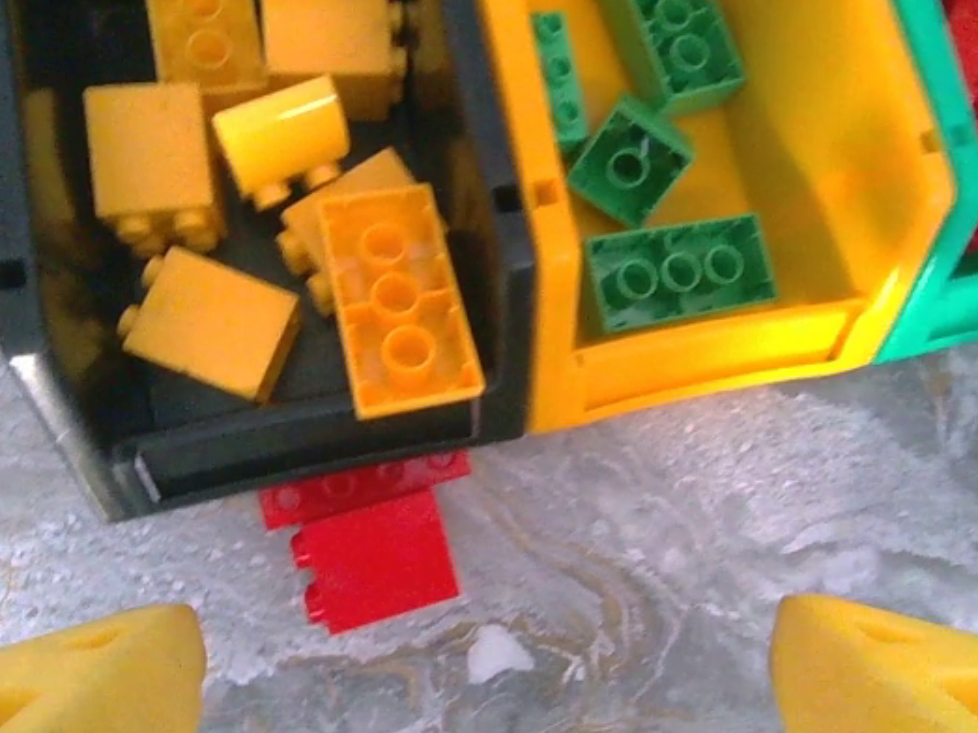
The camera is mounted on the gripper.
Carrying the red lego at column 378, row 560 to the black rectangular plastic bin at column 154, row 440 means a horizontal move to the left in the frame.
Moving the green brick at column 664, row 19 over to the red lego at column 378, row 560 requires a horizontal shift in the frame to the left.
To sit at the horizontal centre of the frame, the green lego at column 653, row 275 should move left.
